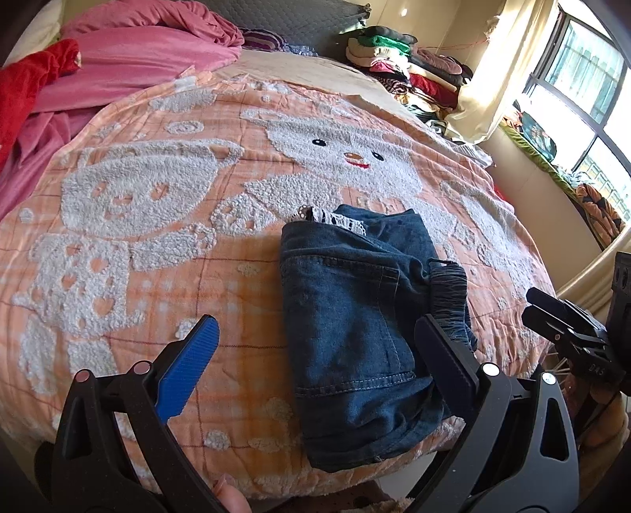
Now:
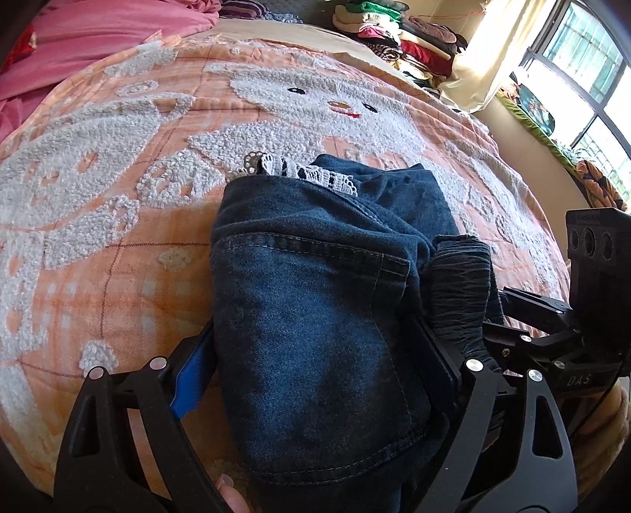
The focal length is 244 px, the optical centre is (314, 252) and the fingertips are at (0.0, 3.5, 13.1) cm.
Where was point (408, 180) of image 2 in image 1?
[400, 222]
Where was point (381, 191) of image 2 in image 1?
[381, 231]
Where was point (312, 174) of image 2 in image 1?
[339, 221]
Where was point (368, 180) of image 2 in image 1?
[372, 223]
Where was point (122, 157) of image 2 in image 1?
[192, 193]
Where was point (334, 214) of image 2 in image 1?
[355, 245]
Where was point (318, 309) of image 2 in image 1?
[346, 298]
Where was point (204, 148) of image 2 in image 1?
[258, 194]
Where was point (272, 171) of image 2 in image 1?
[316, 220]
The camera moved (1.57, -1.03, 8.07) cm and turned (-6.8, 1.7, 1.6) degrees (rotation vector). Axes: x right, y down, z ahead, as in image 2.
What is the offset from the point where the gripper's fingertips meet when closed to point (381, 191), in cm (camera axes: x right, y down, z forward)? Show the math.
Same point in image 1: (381, 231)
Lens distortion: small
Without the rotation = (381, 231) rotated by (6.8, -1.7, -1.6) degrees = (373, 200)
Disparity in y = 200 - 191 = 9 px, too small to triangulate
Depth: about 15.8 cm
Right of the camera: about 4.6 cm
Down from the camera: about -4.2 cm
From the fingertips = (right, down, depth) - fingertips = (4.6, -4.2, 15.8) - (0.0, 3.5, 13.1) = (4.6, -7.7, 2.7) cm
Would the fingertips close on that exact spot? no
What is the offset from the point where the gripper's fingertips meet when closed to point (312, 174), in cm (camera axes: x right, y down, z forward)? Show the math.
Same point in image 1: (339, 221)
Lens distortion: small
Without the rotation = (339, 221) rotated by (6.8, -1.7, -1.6) degrees = (331, 190)
Disparity in x = 331 - 312 = 19 px
Pixels from centre = 331 - 314 = 17 px
Depth = (focal length * move right - pixels from centre * move ahead) / disparity = (244 * 1.57 - 17 * 8.07) / 19 = (383.08 - 137.19) / 19 = 245.89 / 19 = 12.9 cm
Right of the camera: about -0.1 cm
Down from the camera: about -4.3 cm
From the fingertips = (right, down, depth) - fingertips = (-0.1, -4.3, 12.9) - (0.0, 3.5, 13.1) = (-0.1, -7.8, -0.2) cm
Would the fingertips close on that exact spot? no
